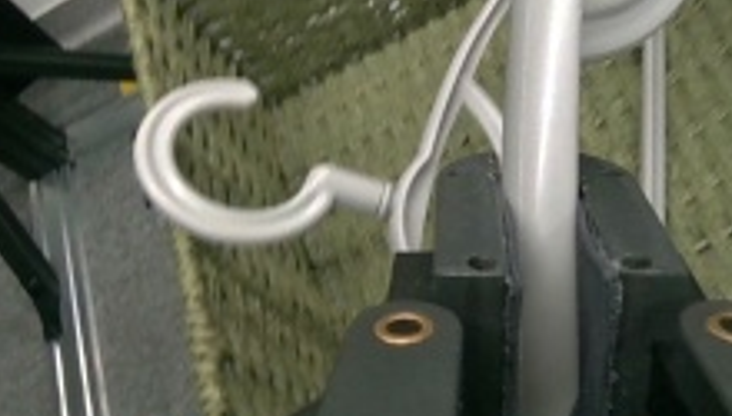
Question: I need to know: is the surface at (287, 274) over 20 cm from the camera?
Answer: yes

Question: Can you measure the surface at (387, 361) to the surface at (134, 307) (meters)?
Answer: 1.162 m

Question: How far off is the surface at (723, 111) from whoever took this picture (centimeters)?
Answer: 29.0 cm

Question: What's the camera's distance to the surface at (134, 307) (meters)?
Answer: 1.167 m

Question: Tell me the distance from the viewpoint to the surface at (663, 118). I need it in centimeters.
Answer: 29.6 cm

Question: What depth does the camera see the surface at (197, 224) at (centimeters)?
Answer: 21.8 cm

